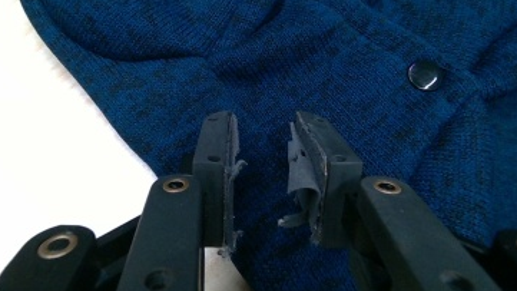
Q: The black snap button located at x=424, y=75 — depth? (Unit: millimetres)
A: 123 millimetres
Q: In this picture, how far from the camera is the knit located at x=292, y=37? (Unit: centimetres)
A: 12 centimetres
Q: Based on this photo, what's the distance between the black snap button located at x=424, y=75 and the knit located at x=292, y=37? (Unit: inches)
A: 2 inches
